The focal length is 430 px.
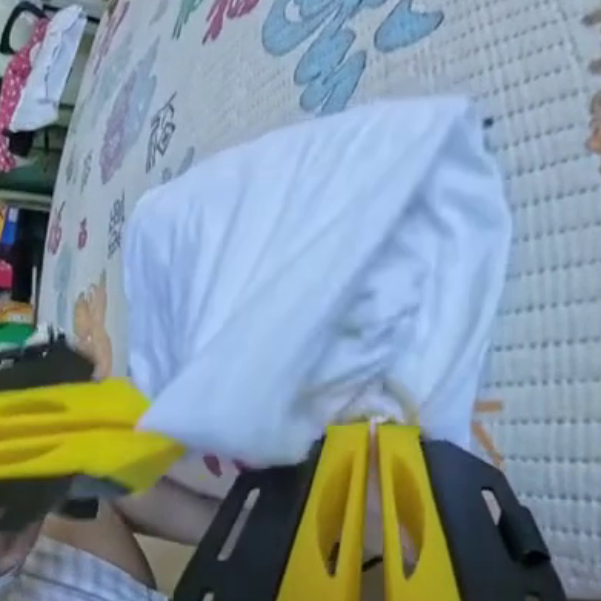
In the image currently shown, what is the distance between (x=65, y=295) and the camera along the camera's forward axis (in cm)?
76.8

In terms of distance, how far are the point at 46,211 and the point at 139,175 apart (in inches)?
95.17

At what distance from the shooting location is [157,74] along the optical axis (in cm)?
52.4

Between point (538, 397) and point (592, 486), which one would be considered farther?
point (538, 397)

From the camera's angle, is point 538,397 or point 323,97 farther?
point 323,97

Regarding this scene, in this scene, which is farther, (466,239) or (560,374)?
(466,239)

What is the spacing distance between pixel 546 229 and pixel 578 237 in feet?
0.04

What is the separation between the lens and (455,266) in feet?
0.54

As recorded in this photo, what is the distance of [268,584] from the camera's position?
6.5 cm

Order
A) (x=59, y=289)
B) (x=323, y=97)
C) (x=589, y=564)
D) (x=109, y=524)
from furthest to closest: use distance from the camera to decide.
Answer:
(x=59, y=289), (x=109, y=524), (x=323, y=97), (x=589, y=564)

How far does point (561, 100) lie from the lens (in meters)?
0.15

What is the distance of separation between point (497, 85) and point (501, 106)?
0.042ft

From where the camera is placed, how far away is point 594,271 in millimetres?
136

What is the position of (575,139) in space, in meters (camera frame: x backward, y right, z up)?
(-0.149, 0.103, 0.072)

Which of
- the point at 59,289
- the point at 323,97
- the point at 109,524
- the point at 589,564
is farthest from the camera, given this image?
the point at 59,289

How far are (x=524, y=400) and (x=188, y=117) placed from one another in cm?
40.1

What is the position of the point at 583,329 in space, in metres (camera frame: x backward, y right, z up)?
(-0.135, 0.100, -0.005)

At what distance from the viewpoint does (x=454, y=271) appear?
16.3cm

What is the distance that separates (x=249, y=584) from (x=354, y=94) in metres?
0.25

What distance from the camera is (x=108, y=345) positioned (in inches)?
21.11

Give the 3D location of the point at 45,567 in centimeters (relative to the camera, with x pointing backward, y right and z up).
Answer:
(-34.6, -27.6, -24.4)

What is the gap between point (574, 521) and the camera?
12.2 cm
